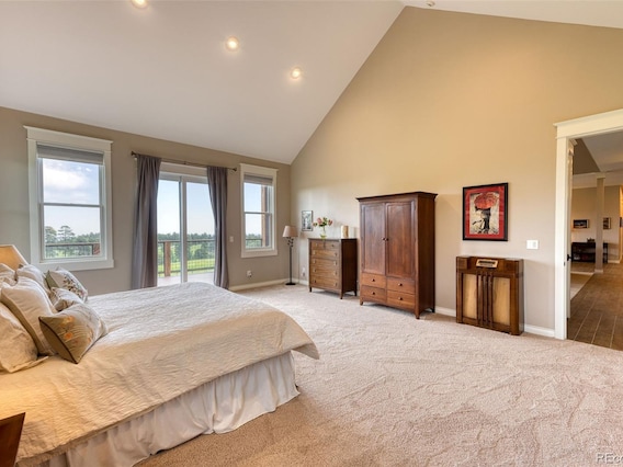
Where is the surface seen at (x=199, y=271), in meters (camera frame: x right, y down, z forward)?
(-2.17, 0.73, 5.85)

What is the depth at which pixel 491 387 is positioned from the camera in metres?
2.45

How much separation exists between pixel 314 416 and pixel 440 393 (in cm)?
105

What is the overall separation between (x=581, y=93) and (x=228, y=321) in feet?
14.3

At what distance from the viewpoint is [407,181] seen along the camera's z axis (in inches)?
195

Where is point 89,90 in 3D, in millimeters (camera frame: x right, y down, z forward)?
(-3003, -1939, 4121)

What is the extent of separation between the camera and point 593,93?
127 inches

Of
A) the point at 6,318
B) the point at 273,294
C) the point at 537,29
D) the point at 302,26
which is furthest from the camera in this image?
the point at 273,294

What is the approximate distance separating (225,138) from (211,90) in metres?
1.14

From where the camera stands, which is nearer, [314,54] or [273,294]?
[314,54]

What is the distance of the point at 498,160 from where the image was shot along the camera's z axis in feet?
12.9

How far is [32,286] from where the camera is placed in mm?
1838

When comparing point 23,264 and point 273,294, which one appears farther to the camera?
point 273,294

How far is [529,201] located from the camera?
3689 millimetres

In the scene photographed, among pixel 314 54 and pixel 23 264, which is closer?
pixel 23 264

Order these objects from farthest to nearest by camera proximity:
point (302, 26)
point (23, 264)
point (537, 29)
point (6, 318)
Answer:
point (302, 26) → point (537, 29) → point (23, 264) → point (6, 318)

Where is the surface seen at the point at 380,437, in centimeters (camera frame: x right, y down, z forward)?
(44, 129, 190)

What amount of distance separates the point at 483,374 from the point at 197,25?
502 cm

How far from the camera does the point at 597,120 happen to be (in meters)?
3.17

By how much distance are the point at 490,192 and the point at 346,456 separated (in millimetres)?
3646

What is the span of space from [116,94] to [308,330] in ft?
13.9

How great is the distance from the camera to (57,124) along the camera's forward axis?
14.3 ft

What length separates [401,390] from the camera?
2.43 metres
